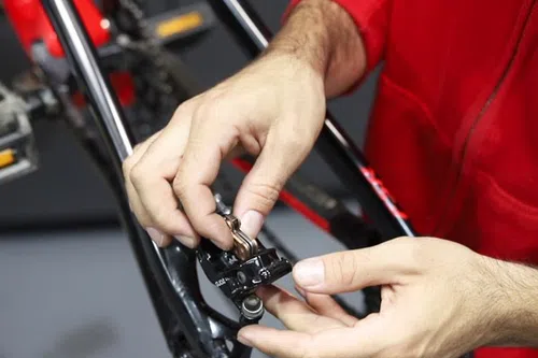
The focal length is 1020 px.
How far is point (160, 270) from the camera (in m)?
0.699
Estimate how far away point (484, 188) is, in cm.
79.8
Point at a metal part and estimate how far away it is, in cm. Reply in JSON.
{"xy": [241, 267], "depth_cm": 63.6}
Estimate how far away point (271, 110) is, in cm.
70.7
